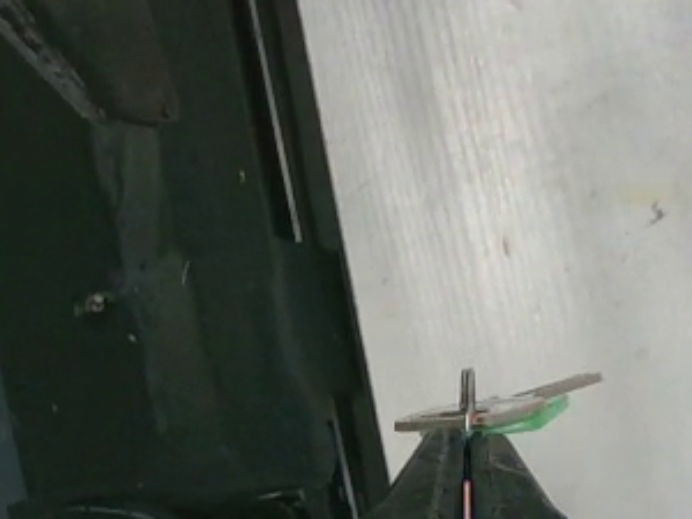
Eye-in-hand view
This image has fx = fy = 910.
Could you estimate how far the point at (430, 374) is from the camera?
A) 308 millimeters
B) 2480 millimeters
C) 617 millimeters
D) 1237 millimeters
A
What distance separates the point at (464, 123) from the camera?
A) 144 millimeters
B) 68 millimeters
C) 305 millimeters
C
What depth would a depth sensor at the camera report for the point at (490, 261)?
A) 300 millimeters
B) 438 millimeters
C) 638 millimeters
A
